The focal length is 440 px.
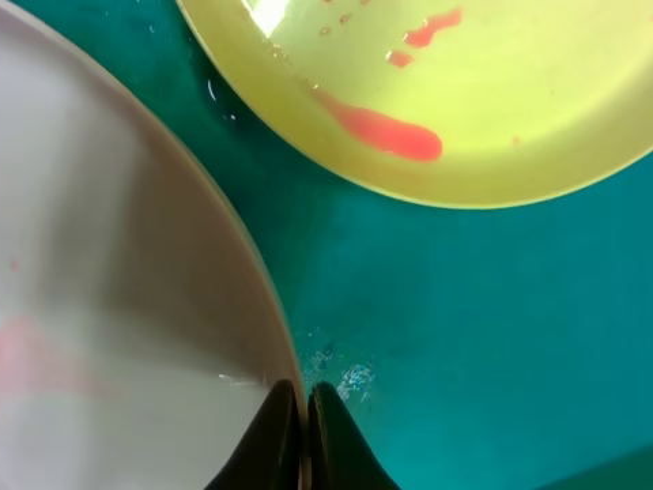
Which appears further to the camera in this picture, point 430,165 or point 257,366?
point 430,165

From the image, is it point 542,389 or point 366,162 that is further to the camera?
point 542,389

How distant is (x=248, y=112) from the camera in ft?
0.448

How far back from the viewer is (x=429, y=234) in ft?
0.512

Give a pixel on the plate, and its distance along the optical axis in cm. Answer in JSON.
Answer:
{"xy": [36, 272], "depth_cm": 10.9}

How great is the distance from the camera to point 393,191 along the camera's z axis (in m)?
0.128

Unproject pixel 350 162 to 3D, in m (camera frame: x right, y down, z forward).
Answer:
(0.007, -0.024, 0.129)

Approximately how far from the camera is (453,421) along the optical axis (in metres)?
0.175

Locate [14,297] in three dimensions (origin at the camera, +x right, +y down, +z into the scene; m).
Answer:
(-0.082, 0.014, 0.111)

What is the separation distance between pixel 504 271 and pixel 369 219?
0.180 feet

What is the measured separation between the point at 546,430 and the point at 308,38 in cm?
17.4

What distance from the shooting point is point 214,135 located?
137mm

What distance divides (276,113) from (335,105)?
0.023 m

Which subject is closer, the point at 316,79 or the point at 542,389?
the point at 316,79

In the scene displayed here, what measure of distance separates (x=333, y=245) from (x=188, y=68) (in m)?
0.073

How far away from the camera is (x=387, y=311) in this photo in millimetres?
160

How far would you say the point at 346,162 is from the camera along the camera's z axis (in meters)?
0.128

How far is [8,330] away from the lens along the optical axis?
113 mm
